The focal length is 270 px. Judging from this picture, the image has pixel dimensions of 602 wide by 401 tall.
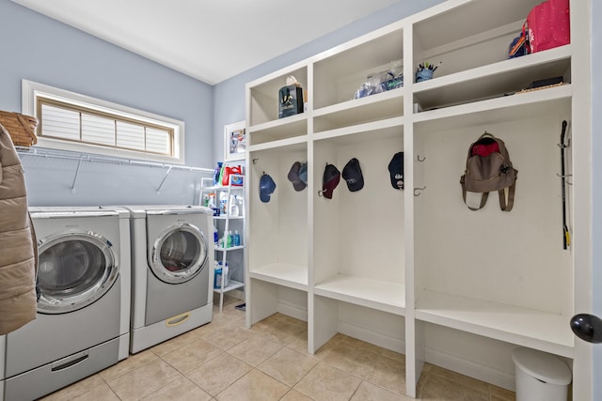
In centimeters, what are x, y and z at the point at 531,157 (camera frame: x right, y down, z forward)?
(140, -26, 162)

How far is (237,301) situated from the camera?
313 cm

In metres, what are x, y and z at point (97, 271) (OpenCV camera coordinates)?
(-1.45, 0.51, 1.90)

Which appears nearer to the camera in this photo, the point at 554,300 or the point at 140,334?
the point at 554,300

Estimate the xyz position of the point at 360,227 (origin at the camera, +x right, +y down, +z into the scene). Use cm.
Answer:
(51, 23, 229)

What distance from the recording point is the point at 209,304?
2553 mm

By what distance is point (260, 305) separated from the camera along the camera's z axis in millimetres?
2604

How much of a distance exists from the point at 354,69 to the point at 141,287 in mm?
2425

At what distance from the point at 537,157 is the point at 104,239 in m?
2.87

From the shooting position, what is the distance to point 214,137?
355 centimetres

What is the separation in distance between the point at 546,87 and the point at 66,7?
11.1 ft

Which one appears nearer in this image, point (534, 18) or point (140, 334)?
point (534, 18)

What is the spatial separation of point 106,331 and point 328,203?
1879mm

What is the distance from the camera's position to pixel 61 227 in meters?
1.70

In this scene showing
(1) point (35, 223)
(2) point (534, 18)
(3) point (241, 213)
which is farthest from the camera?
(3) point (241, 213)

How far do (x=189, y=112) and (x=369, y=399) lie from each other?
3379mm

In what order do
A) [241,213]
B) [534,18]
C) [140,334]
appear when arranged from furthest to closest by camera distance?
[241,213], [140,334], [534,18]

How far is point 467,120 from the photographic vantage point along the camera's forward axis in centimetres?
164

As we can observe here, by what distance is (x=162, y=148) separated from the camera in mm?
3162

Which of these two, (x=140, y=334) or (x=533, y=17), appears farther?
(x=140, y=334)

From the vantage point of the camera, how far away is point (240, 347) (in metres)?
2.15

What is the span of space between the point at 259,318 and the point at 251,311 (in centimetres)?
17

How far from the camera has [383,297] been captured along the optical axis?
1.82 meters
